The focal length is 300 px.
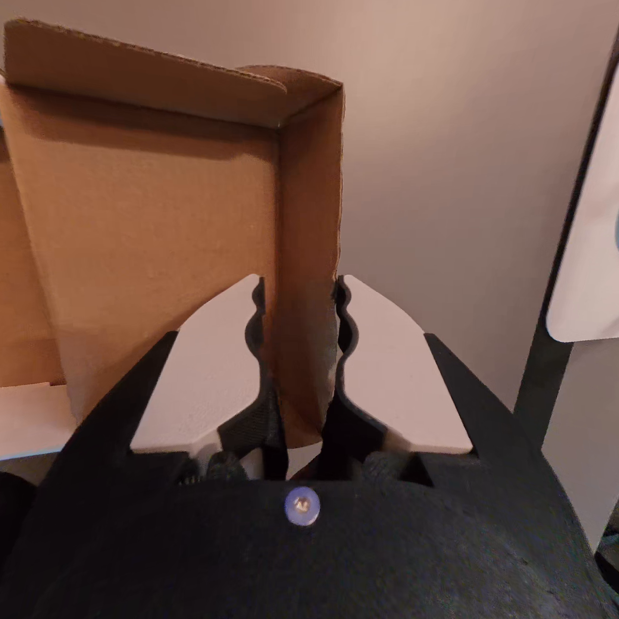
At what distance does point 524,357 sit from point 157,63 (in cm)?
32.1

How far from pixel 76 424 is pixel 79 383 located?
0.072ft

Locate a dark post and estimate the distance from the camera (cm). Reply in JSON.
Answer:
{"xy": [546, 374], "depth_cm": 28.4}

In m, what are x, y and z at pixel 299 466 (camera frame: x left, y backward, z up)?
(0.009, -0.251, -0.127)

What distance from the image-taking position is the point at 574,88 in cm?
20.0

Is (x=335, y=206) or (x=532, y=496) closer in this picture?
(x=532, y=496)

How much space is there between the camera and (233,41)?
0.486 feet

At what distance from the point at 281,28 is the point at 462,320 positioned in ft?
0.74

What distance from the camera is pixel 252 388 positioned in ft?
0.25

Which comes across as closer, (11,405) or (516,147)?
(11,405)

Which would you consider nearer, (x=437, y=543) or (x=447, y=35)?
(x=437, y=543)

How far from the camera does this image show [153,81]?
0.10m

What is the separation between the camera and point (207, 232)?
131 mm

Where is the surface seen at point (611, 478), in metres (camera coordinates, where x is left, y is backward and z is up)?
(-0.352, -0.367, -0.195)

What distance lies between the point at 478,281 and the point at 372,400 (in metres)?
0.20

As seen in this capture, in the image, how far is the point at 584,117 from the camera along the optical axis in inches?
8.21

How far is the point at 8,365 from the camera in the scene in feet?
0.56

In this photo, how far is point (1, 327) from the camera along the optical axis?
16.4 centimetres

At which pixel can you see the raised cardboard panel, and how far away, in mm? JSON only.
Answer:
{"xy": [145, 212], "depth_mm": 119}
